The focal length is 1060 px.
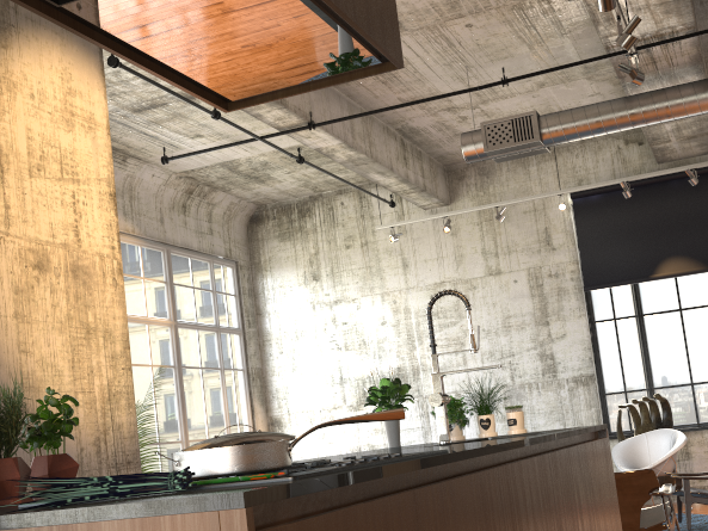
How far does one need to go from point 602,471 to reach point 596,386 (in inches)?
393

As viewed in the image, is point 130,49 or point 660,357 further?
point 660,357

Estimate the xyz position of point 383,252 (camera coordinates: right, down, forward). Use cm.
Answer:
(46, -20, 1638)

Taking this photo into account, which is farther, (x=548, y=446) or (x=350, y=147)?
(x=350, y=147)

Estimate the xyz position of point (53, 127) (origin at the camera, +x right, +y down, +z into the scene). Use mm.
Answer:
(-1783, -820, 6250)

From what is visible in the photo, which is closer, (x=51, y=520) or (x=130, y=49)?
(x=51, y=520)

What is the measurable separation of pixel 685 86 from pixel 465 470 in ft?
28.5

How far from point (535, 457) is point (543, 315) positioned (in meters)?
11.7

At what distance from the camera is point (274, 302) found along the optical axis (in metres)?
17.0

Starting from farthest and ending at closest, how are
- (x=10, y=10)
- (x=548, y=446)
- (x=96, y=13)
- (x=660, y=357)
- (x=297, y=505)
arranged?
(x=660, y=357) > (x=10, y=10) > (x=548, y=446) > (x=96, y=13) > (x=297, y=505)

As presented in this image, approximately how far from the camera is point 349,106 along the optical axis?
12419 mm

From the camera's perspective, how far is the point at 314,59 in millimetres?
3374

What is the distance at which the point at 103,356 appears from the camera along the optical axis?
20.7ft

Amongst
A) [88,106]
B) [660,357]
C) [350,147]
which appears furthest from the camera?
[660,357]

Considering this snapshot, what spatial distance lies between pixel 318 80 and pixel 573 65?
7.09 m

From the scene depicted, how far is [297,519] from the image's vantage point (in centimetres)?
199

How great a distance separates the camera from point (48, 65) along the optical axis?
6.32 metres

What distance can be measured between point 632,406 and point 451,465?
11951mm

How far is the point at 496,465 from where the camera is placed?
351 cm

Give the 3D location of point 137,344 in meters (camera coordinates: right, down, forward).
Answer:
(-2.83, 1.03, 13.72)

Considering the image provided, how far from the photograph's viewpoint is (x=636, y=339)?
15011 millimetres

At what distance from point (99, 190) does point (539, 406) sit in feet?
32.8

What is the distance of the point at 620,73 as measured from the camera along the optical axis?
1085 centimetres
